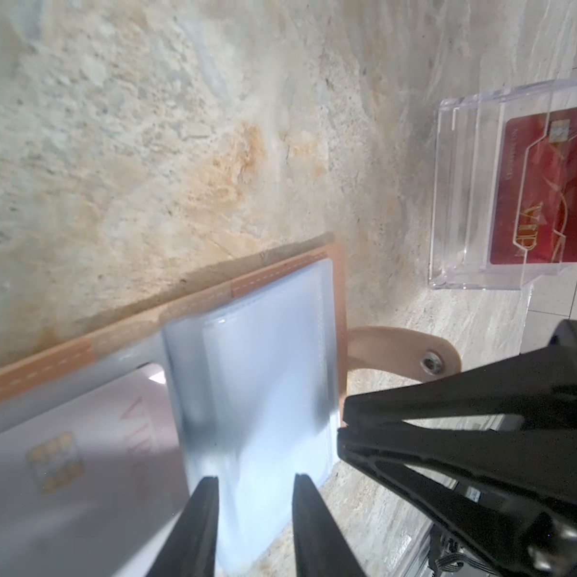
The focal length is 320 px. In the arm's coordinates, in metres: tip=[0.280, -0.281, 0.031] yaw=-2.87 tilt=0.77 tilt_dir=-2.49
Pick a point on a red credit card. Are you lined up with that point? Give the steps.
Red credit card: at (548, 191)
Spot straight below the gripper: (223, 462)
Gap right in the picture ≈ 0.200 m
Gap up in the picture ≈ 0.091 m
Picture right, in the arm's axes = (cos(yaw), sin(yaw)) = (cos(-2.87), sin(-2.87)) = (-0.963, -0.268)
Picture up, in the arm's axes = (-sin(yaw), cos(yaw)) = (0.268, -0.963)
Move = gap right × picture right + gap up × picture up = 0.200 × (-0.963, -0.268) + 0.091 × (0.268, -0.963) = (-0.168, -0.141) m
Target = tip + move = (0.280, -0.281) + (-0.168, -0.141) = (0.112, -0.422) m
Length of the move = √((-0.168)² + (-0.141)²) = 0.219 m
Lined up (within 0.02 m)? 0.219 ≥ 0.02, so no
